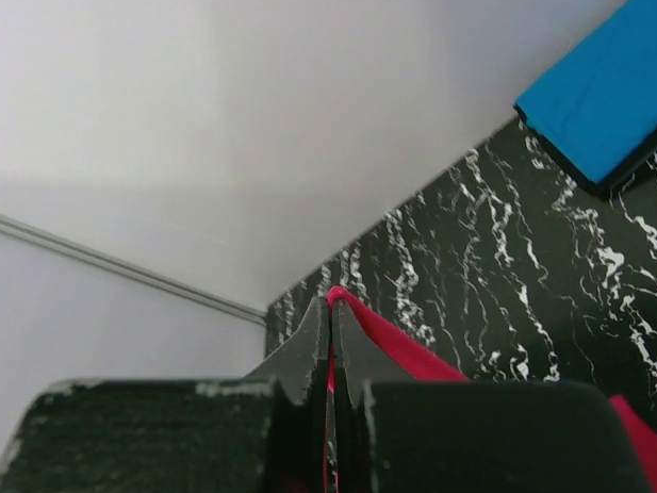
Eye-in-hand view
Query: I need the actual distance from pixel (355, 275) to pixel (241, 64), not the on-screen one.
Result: approximately 50.7 cm
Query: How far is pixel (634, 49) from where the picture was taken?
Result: approximately 57.0 cm
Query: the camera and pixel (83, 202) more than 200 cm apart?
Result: no
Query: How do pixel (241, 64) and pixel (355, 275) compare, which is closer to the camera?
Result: pixel (241, 64)
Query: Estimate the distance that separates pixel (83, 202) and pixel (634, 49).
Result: approximately 101.6 cm
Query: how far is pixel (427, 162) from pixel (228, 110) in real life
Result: approximately 40.6 cm
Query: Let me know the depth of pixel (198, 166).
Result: approximately 83.1 cm
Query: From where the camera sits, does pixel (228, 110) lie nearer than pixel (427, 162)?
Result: yes
